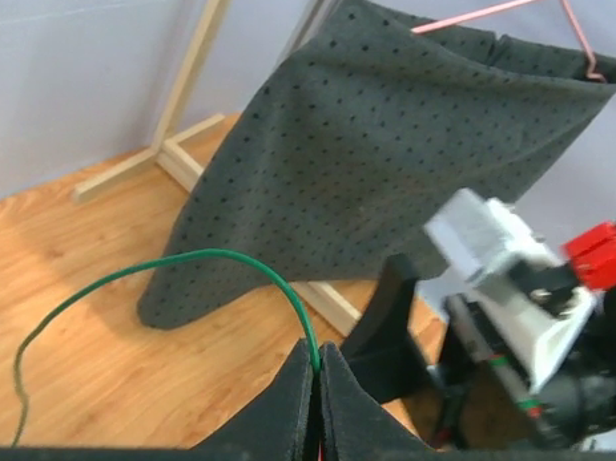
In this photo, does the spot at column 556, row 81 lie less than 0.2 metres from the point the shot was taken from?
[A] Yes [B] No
B
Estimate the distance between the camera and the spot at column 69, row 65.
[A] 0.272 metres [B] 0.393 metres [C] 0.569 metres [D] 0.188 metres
C
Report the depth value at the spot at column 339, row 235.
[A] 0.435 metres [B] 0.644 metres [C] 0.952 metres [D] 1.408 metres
B
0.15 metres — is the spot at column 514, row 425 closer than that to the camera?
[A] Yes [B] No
B
